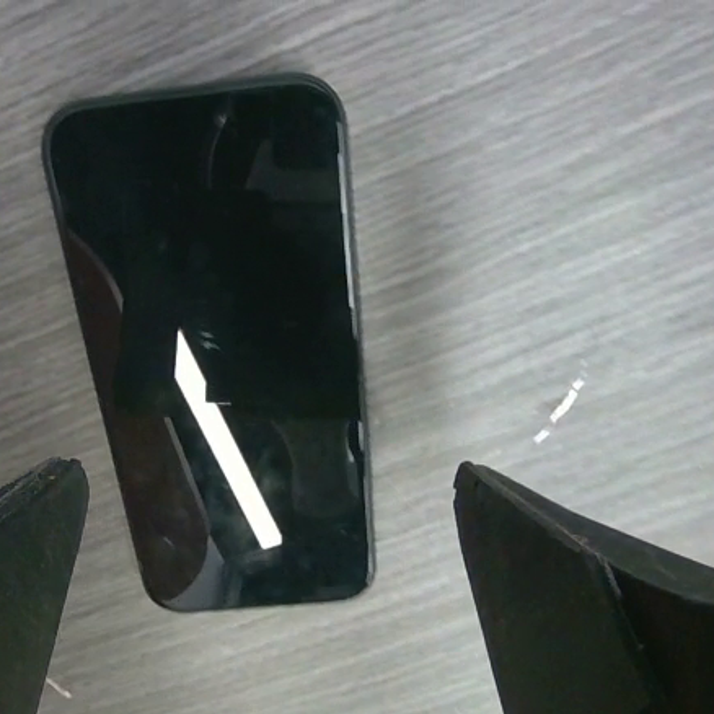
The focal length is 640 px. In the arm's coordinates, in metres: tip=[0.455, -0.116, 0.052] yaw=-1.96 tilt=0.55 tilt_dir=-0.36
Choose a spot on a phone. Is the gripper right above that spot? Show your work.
Phone: pixel (201, 196)
Going straight down, the gripper lands at: (271, 429)
Gap right in the picture ≈ -0.017 m
Gap up in the picture ≈ 0.061 m
Picture right, in the arm's axes = (cos(yaw), sin(yaw)) = (cos(-1.96), sin(-1.96)) = (-0.379, -0.925)
Picture up, in the arm's axes = (-sin(yaw), cos(yaw)) = (0.925, -0.379)
Move = gap right × picture right + gap up × picture up = -0.017 × (-0.379, -0.925) + 0.061 × (0.925, -0.379) = (0.063, -0.007) m
Target = tip + move = (0.455, -0.116) + (0.063, -0.007) = (0.518, -0.123) m
Length of the move = √(0.063² + (-0.007)²) = 0.063 m
Lined up (within 0.02 m)? 0.063 ≥ 0.02, so no
